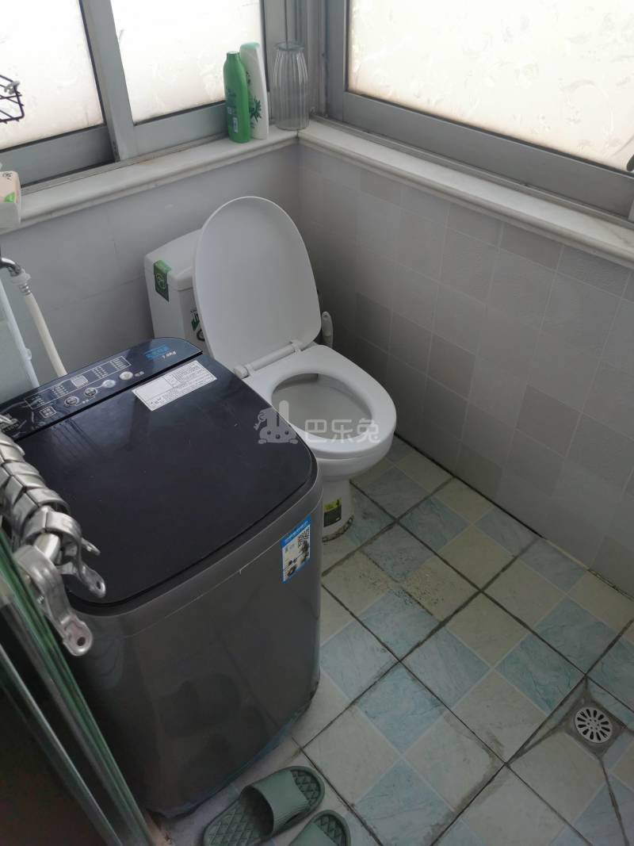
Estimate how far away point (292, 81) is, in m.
1.73
